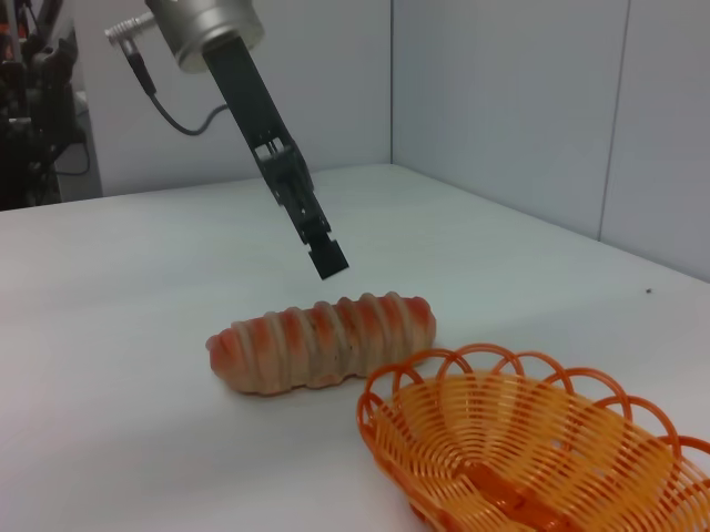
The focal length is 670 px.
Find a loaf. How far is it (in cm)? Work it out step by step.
Location: (321, 339)
Opposite edges: (210, 367), (435, 321)
Size in the image = sqrt((435 - 210)**2 + (367 - 321)**2) = 230 px
Actual size ~ 14.5 cm
Distance = focal length * actual size / size in the image = 670 * 14.5 / 230 = 42.2 cm
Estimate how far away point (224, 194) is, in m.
0.88
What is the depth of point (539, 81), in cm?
71.0
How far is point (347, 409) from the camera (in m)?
0.39
